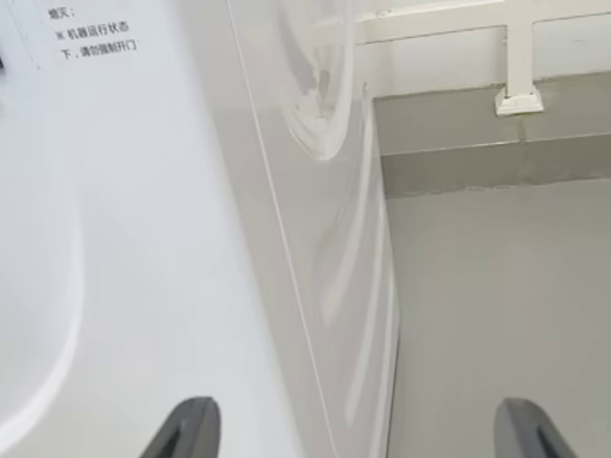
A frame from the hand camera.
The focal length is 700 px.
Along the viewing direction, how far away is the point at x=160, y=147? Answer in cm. 28.9
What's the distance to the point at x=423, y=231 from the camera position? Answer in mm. 1081
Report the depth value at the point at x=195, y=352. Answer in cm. 34.0
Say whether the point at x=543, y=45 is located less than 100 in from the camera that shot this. yes
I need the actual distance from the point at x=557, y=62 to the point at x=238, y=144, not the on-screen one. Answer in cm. 115.5
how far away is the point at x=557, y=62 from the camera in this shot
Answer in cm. 132.1
